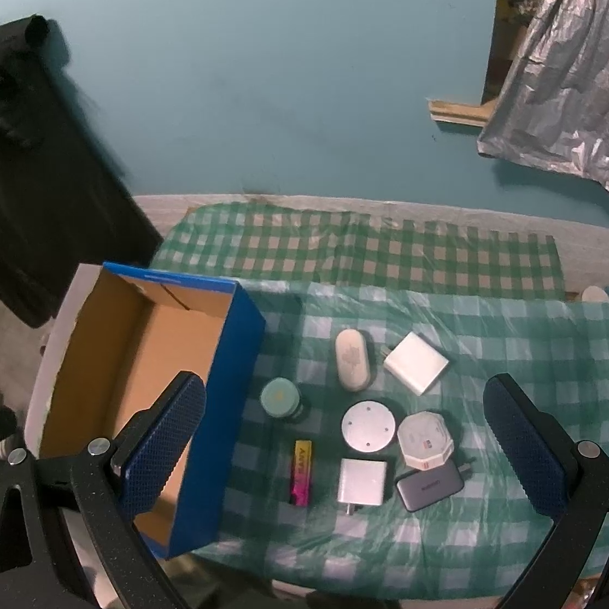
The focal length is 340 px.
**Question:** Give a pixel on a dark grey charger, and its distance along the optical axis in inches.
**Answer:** <428, 485>, 11.6in

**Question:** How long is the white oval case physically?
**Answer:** 3.0in

